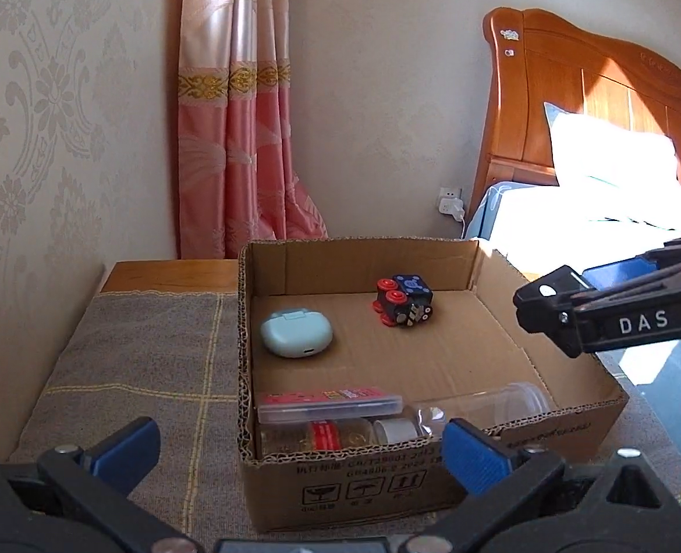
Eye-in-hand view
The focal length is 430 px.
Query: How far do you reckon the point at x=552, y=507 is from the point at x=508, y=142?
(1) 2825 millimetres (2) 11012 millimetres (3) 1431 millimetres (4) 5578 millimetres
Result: 3
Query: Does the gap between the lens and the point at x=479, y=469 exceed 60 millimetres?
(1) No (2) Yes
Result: 2
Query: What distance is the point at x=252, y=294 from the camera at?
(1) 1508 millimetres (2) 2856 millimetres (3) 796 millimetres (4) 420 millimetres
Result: 4
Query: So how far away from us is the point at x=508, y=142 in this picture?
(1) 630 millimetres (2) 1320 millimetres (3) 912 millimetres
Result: 2
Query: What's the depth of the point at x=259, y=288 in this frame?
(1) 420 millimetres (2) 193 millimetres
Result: 1
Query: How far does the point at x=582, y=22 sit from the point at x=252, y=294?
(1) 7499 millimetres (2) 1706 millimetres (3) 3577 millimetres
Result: 2
